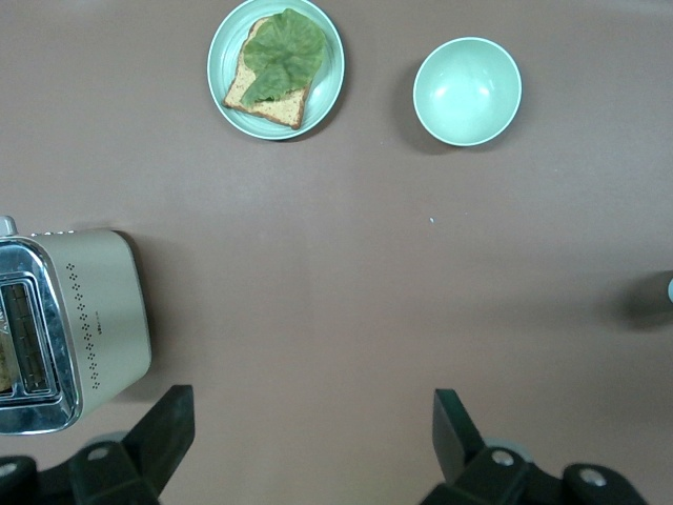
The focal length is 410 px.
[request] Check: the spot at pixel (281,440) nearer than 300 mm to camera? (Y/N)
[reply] N
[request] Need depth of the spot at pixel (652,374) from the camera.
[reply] 585 mm
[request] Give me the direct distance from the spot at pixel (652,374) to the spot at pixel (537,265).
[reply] 229 mm
